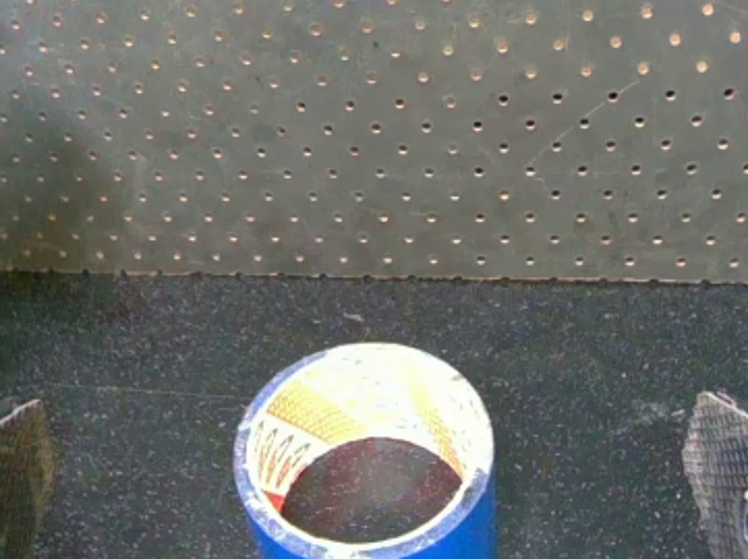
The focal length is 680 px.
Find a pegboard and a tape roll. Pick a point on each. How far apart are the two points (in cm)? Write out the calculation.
Pegboard: at (626, 50), depth ~ 30.7 cm
Tape roll: at (367, 392), depth ~ 27.2 cm
Gap in the image plane ~ 18.6 cm
Depth gap = 30.7 - 27.2 = 3.5 cm
Straight-line distance = sqrt(gap in the image plane**2 + depth gap**2) = sqrt(18.6**2 + 3.5**2) = 18.9 cm
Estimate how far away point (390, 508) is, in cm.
26.0
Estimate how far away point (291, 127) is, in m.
0.357
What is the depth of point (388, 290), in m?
0.377
